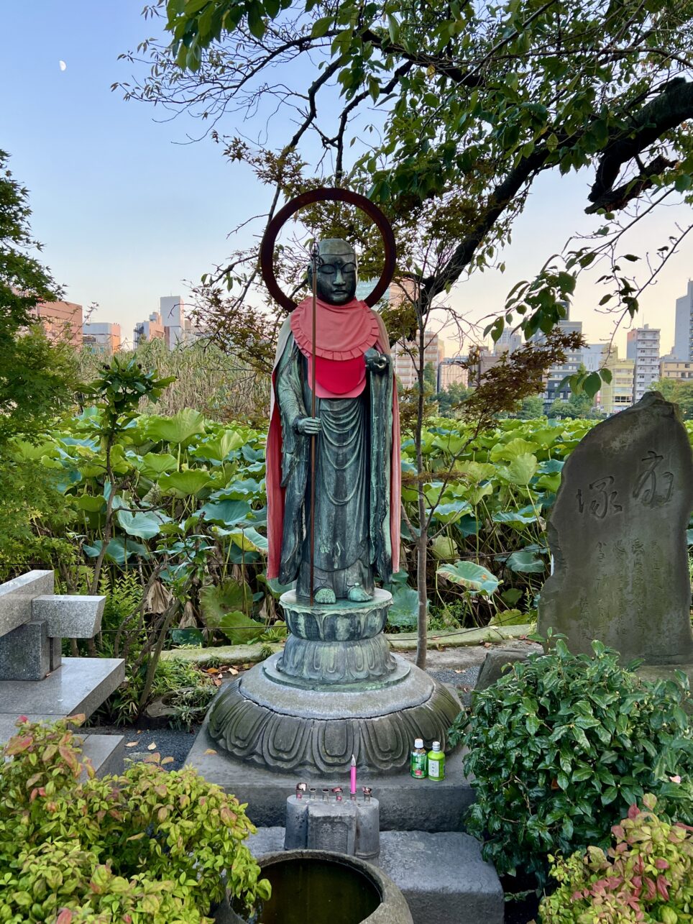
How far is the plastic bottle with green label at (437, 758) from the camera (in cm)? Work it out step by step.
Endpoints: (436, 741), (436, 781)
Actual size ≈ 19.1 cm
Size in the image = 781 - 741 = 40 px
Focal length ≈ 670 px
Depth = focal length × actual size / size in the image = 670 × 19.1 / 40 = 319.9 cm
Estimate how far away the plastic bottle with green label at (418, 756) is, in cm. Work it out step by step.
Endpoints: (418, 738), (418, 779)
Actual size ≈ 19.3 cm
Size in the image = 779 - 738 = 41 px
Depth = focal length × actual size / size in the image = 670 × 19.3 / 41 = 315.4 cm
